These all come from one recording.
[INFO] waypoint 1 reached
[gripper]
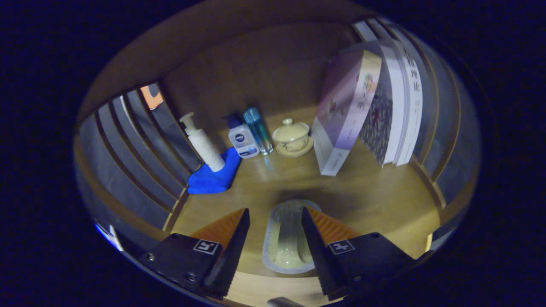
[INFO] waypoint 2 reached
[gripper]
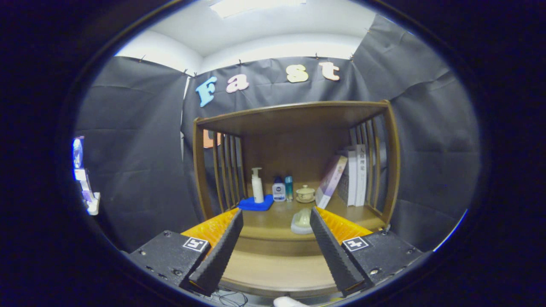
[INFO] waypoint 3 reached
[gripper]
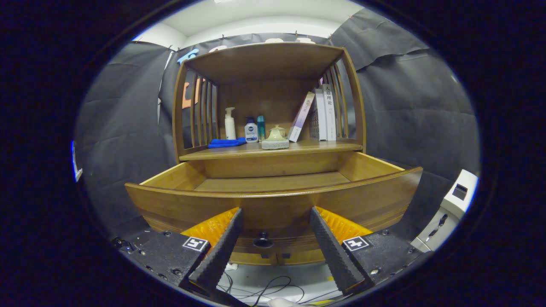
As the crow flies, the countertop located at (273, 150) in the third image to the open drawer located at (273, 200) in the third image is 0.22 metres.
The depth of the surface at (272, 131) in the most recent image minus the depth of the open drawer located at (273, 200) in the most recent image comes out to 0.26 metres.
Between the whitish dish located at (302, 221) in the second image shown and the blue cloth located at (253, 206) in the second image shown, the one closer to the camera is the whitish dish.
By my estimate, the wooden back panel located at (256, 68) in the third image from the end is 0.25 metres from the camera.
